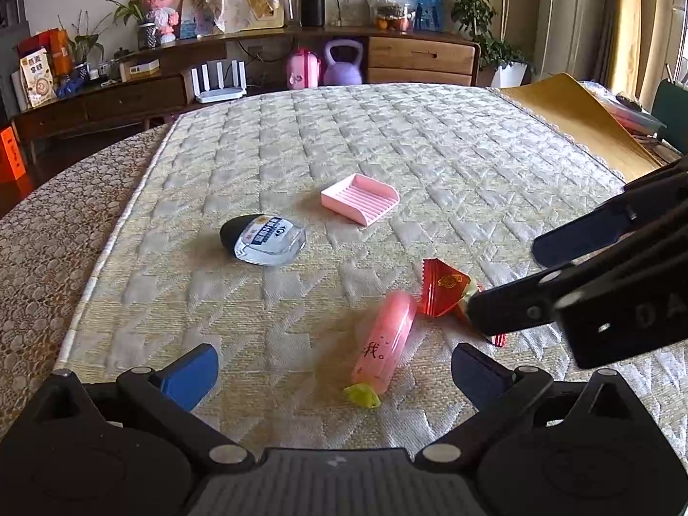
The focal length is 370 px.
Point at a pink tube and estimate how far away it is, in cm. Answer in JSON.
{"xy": [384, 343], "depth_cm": 15.3}
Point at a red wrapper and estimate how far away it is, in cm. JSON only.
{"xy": [442, 293], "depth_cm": 16.9}
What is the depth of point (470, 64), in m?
1.436
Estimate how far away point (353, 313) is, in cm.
18.7
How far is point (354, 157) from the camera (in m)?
0.327
